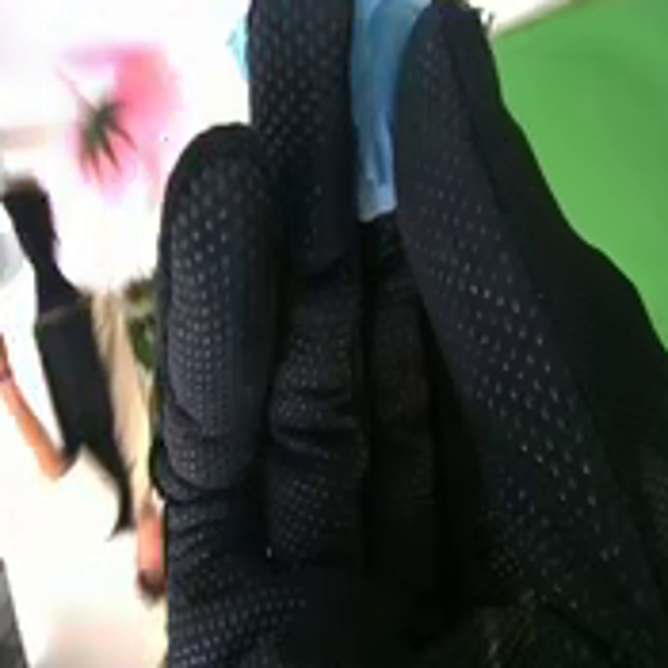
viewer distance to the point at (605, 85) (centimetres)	97.6
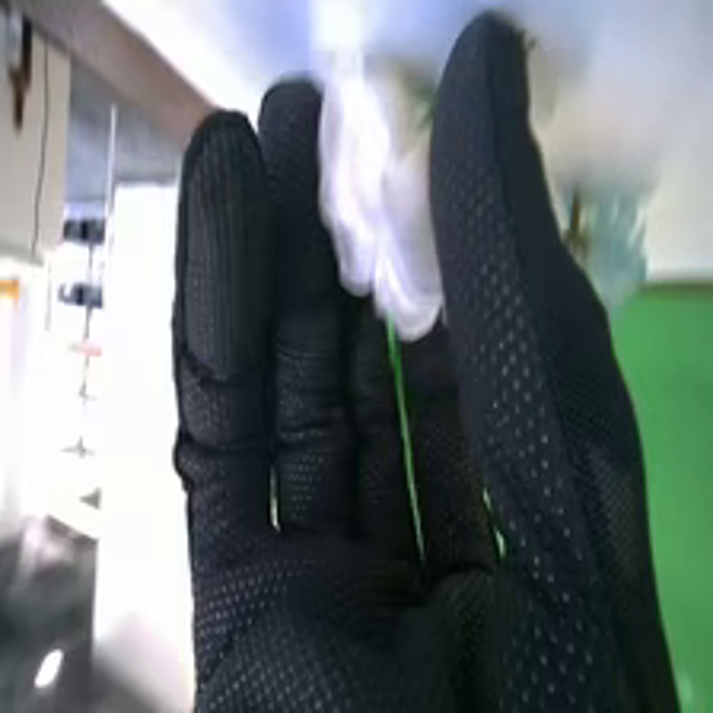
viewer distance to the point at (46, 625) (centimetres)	317.9
